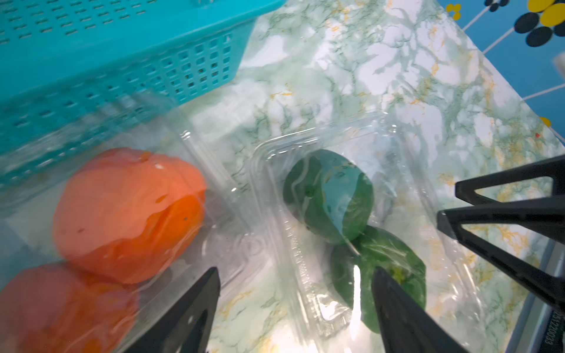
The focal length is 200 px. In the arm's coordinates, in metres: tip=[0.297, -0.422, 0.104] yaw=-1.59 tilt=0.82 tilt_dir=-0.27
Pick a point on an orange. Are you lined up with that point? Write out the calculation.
Orange: at (128, 218)
Where the gripper would land if lowered straight down: (267, 258)
Error right in the image ≈ -0.085 m
Error up in the image ≈ 0.026 m
Image right, in the arm's axes = (cos(yaw), sin(yaw)) = (cos(-1.59), sin(-1.59)) = (-0.019, -1.000)
Image up, in the arm's axes = (-sin(yaw), cos(yaw)) = (1.000, -0.019)
Move = error right × image right + error up × image up = -0.085 × (-0.019, -1.000) + 0.026 × (1.000, -0.019) = (0.028, 0.085) m
Goal = tip + move = (0.297, -0.422) + (0.028, 0.085) = (0.325, -0.337) m
Length of the move = √(0.028² + 0.085²) = 0.089 m
Lined up (within 0.02 m)? 0.089 ≥ 0.02, so no
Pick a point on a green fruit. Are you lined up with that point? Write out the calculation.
Green fruit: at (326, 189)
Where the gripper would land if lowered straight down: (267, 258)
Error right in the image ≈ 0.033 m
Error up in the image ≈ 0.048 m
Image right, in the arm's axes = (cos(yaw), sin(yaw)) = (cos(-1.59), sin(-1.59)) = (-0.019, -1.000)
Image up, in the arm's axes = (-sin(yaw), cos(yaw)) = (1.000, -0.019)
Move = error right × image right + error up × image up = 0.033 × (-0.019, -1.000) + 0.048 × (1.000, -0.019) = (0.047, -0.034) m
Goal = tip + move = (0.297, -0.422) + (0.047, -0.034) = (0.344, -0.456) m
Length of the move = √(0.047² + (-0.034)²) = 0.058 m
Lined up (within 0.02 m)? 0.058 ≥ 0.02, so no
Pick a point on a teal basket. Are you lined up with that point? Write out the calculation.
Teal basket: at (85, 53)
Where the gripper would land if lowered straight down: (267, 258)
Error right in the image ≈ -0.096 m
Error up in the image ≈ 0.087 m
Image right, in the arm's axes = (cos(yaw), sin(yaw)) = (cos(-1.59), sin(-1.59)) = (-0.019, -1.000)
Image up, in the arm's axes = (-sin(yaw), cos(yaw)) = (1.000, -0.019)
Move = error right × image right + error up × image up = -0.096 × (-0.019, -1.000) + 0.087 × (1.000, -0.019) = (0.089, 0.094) m
Goal = tip + move = (0.297, -0.422) + (0.089, 0.094) = (0.386, -0.328) m
Length of the move = √(0.089² + 0.094²) = 0.129 m
Lined up (within 0.02 m)? 0.129 ≥ 0.02, so no
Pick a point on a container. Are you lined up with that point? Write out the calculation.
Container: at (371, 142)
Where the gripper would land if lowered straight down: (267, 258)
Error right in the image ≈ 0.120 m
Error up in the image ≈ 0.115 m
Image right, in the arm's axes = (cos(yaw), sin(yaw)) = (cos(-1.59), sin(-1.59)) = (-0.019, -1.000)
Image up, in the arm's axes = (-sin(yaw), cos(yaw)) = (1.000, -0.019)
Move = error right × image right + error up × image up = 0.120 × (-0.019, -1.000) + 0.115 × (1.000, -0.019) = (0.113, -0.122) m
Goal = tip + move = (0.297, -0.422) + (0.113, -0.122) = (0.410, -0.544) m
Length of the move = √(0.113² + (-0.122)²) = 0.166 m
Lined up (within 0.02 m)? 0.166 ≥ 0.02, so no
